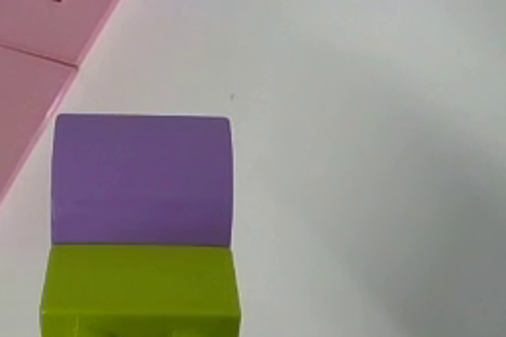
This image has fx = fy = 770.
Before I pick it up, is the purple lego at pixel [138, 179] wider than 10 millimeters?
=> yes
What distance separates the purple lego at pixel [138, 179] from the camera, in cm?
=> Roughly 13.4 centimeters from the viewpoint.
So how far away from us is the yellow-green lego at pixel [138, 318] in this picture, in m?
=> Looks like 0.121 meters.
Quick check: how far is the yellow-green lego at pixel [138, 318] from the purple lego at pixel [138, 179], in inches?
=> About 1.1 inches apart.
